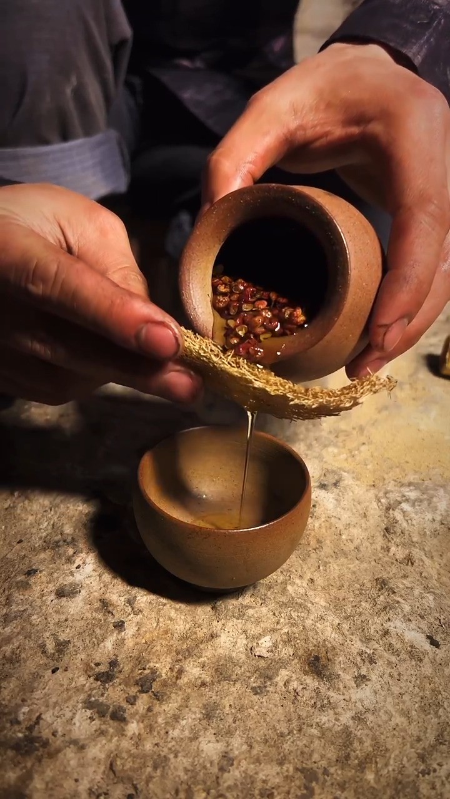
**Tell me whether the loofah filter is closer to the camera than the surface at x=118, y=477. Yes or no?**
Yes

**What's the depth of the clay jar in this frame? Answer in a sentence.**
In camera coordinates, the clay jar has a depth of 0.444 m.

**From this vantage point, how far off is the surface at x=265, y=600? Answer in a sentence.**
The surface at x=265, y=600 appears at a camera distance of 0.452 m.

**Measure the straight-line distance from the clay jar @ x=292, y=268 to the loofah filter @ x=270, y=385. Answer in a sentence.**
The vector from the clay jar @ x=292, y=268 to the loofah filter @ x=270, y=385 has a length of 0.074 m.

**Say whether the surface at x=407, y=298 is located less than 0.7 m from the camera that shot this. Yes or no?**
Yes

